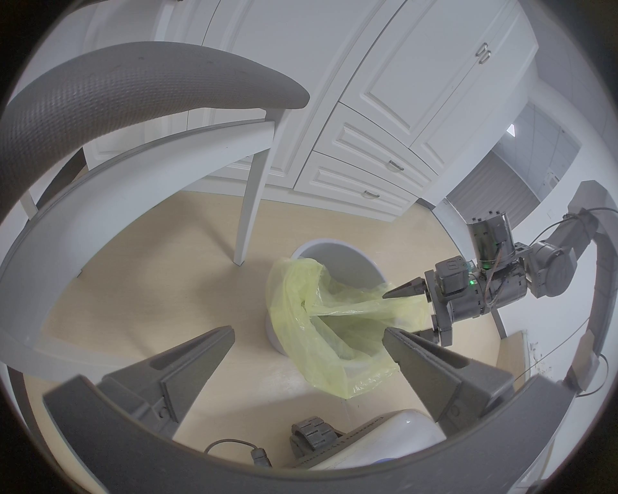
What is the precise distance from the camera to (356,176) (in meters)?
0.675

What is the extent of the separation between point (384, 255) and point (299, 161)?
0.609 m

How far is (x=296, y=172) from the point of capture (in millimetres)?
590

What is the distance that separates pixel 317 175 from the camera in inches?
24.72

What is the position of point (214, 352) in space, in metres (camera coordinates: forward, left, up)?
(0.070, 0.049, -0.054)

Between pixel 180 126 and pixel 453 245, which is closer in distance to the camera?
pixel 180 126

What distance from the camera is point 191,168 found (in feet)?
0.343

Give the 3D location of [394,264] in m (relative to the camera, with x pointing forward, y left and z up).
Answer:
(0.818, -0.449, -0.089)

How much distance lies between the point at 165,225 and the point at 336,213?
739 millimetres

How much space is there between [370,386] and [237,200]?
66.9 centimetres

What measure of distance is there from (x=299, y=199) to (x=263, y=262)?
354 millimetres

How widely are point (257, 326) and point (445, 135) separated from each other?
1069 millimetres

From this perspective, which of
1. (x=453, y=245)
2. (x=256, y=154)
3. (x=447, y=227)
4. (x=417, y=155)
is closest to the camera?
(x=256, y=154)

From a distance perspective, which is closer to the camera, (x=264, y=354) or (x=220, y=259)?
(x=264, y=354)

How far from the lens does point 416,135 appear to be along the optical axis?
1.772ft

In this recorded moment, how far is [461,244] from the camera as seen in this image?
2044 mm

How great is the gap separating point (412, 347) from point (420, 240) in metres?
1.438

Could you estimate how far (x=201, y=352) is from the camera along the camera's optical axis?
0.197 feet

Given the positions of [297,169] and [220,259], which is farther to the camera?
[297,169]

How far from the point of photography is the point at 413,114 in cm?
45.8

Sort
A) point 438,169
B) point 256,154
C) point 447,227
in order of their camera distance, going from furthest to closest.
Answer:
point 447,227, point 438,169, point 256,154

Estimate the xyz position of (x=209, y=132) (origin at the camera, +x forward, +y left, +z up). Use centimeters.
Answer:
(10.6, 8.1, 9.3)

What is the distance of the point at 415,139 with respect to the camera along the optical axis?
555mm
